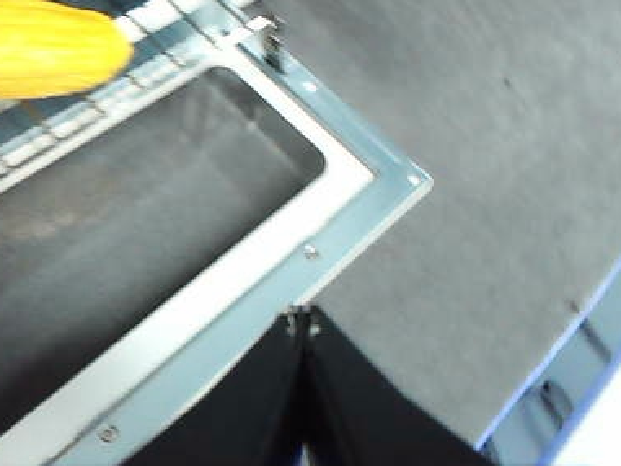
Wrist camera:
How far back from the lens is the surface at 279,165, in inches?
Roughly 16.6 in.
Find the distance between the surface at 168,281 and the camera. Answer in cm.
About 37.1 cm from the camera.
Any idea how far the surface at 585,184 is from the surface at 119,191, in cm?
That's roughly 29.3 cm.
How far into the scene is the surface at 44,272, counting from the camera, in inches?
The surface at 44,272 sits about 14.0 in away.
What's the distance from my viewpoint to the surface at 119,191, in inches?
Depth: 15.2 in.
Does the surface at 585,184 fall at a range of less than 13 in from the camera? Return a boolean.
false
